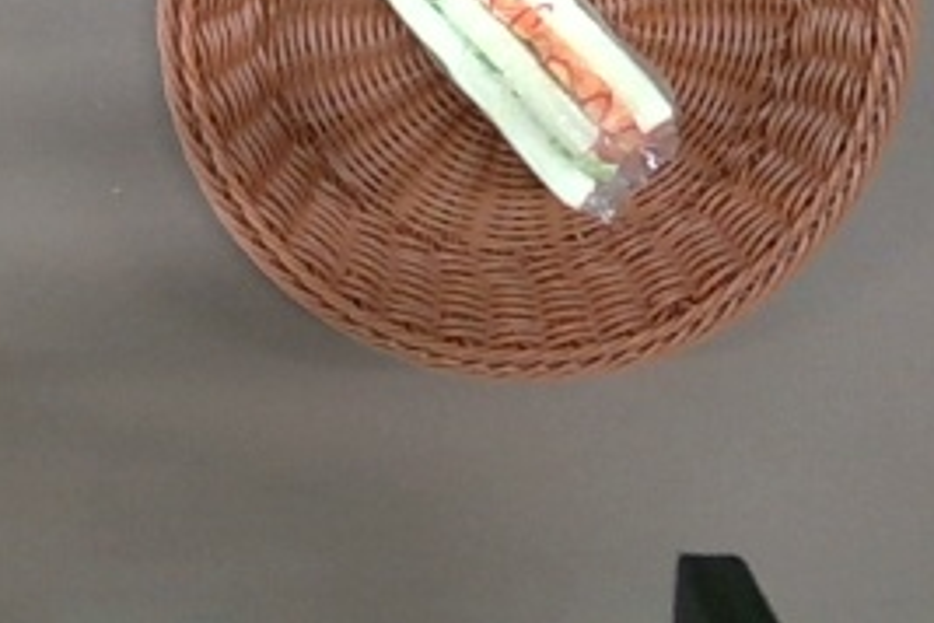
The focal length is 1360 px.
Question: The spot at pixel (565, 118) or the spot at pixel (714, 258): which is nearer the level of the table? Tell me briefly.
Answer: It's the spot at pixel (714, 258).

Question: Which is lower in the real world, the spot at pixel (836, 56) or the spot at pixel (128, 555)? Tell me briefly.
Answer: It's the spot at pixel (128, 555).

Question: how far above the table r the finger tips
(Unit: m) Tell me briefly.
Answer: I'd estimate 0.429 metres.

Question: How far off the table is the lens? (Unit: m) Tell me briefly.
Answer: It's 0.576 metres up.

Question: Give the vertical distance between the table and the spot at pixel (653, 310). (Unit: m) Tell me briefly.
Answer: Its height is 0.045 metres.

